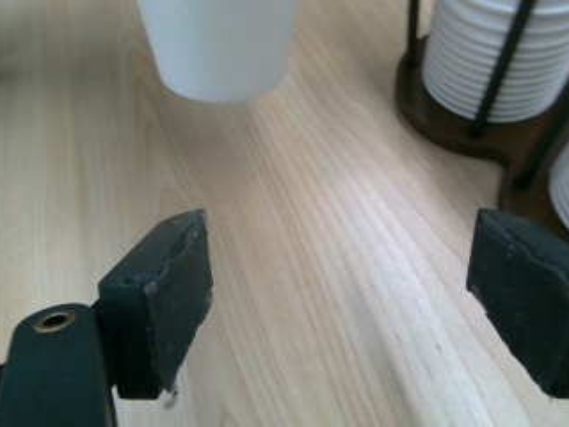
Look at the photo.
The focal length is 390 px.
The z-distance from the camera to the stacks at pixel <530, 75> is 18 cm.
The nearer to the camera, of point <482, 132> and point <162, 241>, is point <162, 241>.
The range from the camera to point <537, 50> is 16 cm.
Point <536, 114> sits 20 cm from the camera.
The camera sees point <182, 136> at a depth of 25 cm.
From where the picture was taken, point <434, 310> is about 17 cm away.
Measured point to point, point <537, 50> and point <536, 114> are 5 cm apart.
